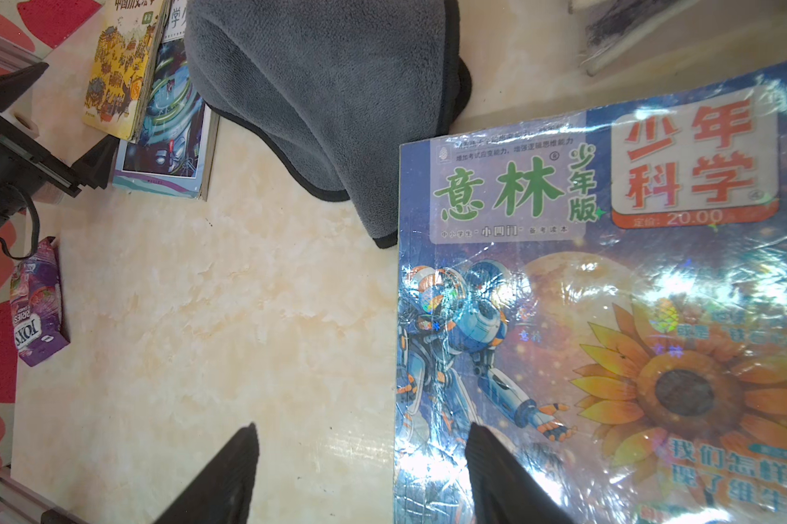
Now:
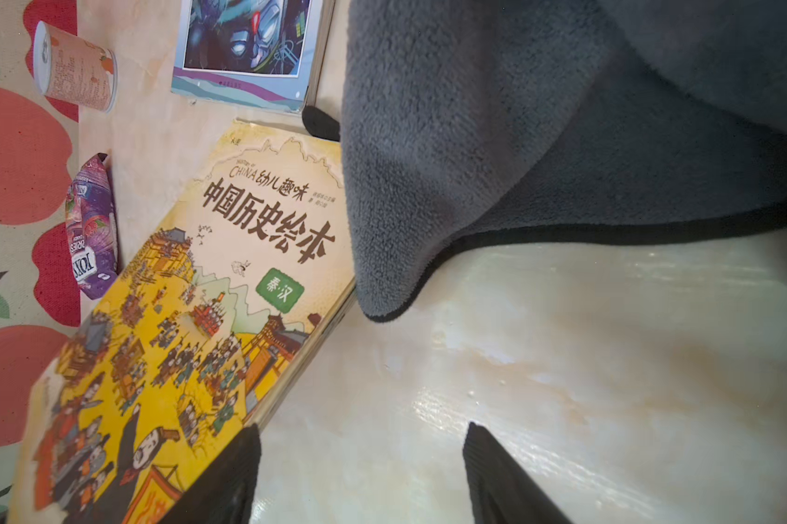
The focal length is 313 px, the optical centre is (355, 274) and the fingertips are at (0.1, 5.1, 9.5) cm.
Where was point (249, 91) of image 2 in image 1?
[167, 185]
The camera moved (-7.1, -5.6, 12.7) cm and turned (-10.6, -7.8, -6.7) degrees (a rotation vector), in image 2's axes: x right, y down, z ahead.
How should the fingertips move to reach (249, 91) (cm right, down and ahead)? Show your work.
Same point in image 1: (167, 185)
Lens distortion: small, but non-square pixels can throw off triangulation
Estimated depth ≈ 23.3 cm
Right of the camera ≈ -7.9 cm
Down from the camera ≈ -12.7 cm
Offset = (right, down, depth) - fingertips = (-7.9, -12.7, 23.3) - (0.1, 5.1, 9.5) = (-8.0, -17.8, 13.8) cm
Between the fingers? no
